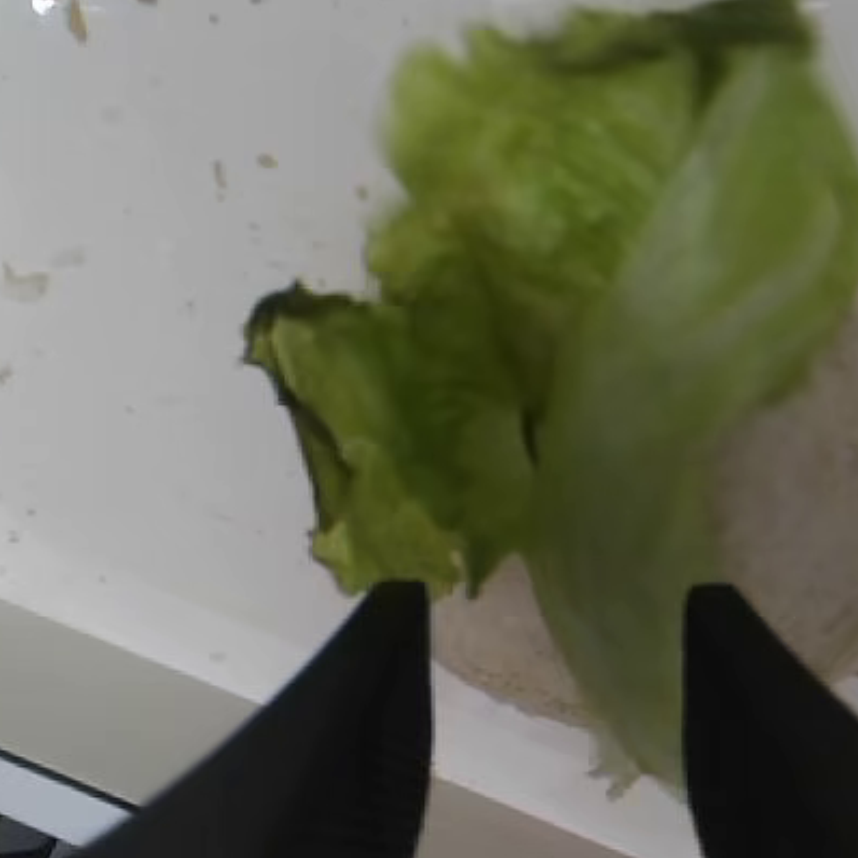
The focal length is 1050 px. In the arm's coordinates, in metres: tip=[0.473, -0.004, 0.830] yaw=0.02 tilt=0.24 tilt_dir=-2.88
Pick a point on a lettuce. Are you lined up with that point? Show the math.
Lettuce: at (624, 248)
Going straight down, the gripper lands at: (634, 446)
Offset right in the picture ≈ 0.001 m
Offset up in the picture ≈ 0.041 m
Picture right, in the arm's axes = (cos(yaw), sin(yaw)) = (cos(0.02), sin(0.02)) = (1.000, 0.020)
Picture up, in the arm's axes = (-sin(yaw), cos(yaw)) = (-0.020, 1.000)
Move = offset right * picture right + offset up * picture up = 0.001 * (1.000, 0.020) + 0.041 * (-0.020, 1.000) = (0.000, 0.041) m
Target = tip + move = (0.473, -0.004) + (0.000, 0.041) = (0.473, 0.037) m
Length of the move = sqrt(0.000^2 + 0.041^2) = 0.041 m
Lined up (within 0.02 m)? 0.041 >= 0.02, so no
